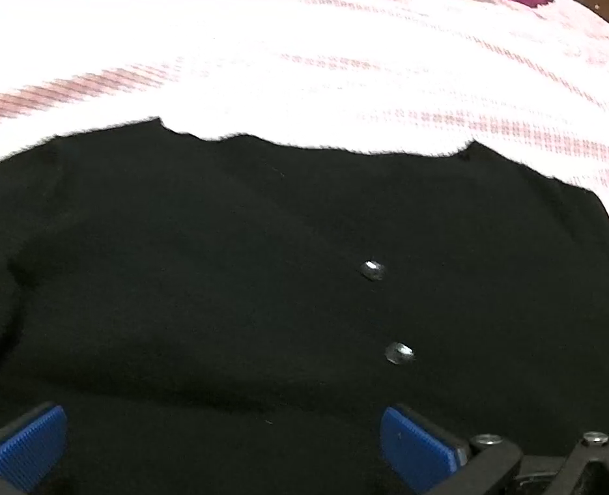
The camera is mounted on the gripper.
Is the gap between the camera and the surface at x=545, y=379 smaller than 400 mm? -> yep
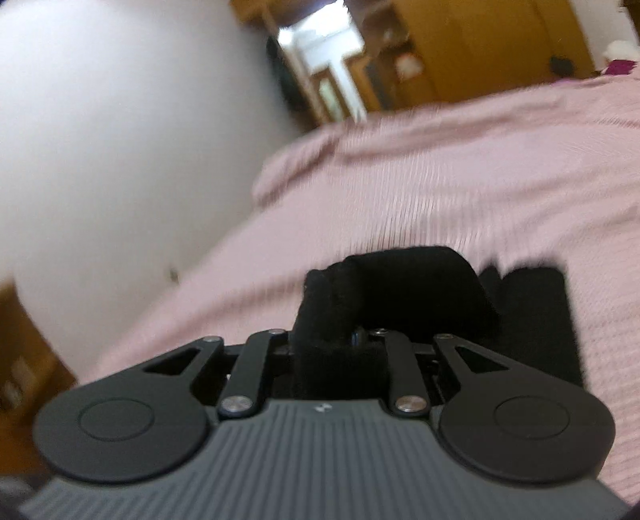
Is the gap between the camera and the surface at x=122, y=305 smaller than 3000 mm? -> yep
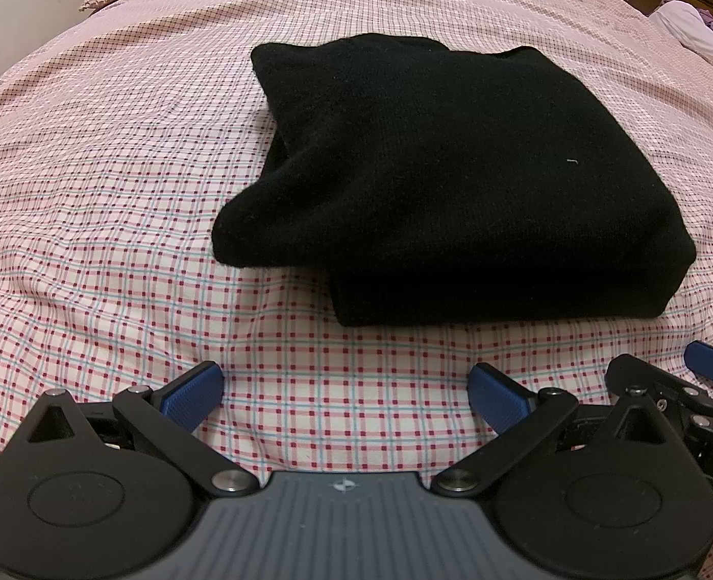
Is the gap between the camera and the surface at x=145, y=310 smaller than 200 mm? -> yep
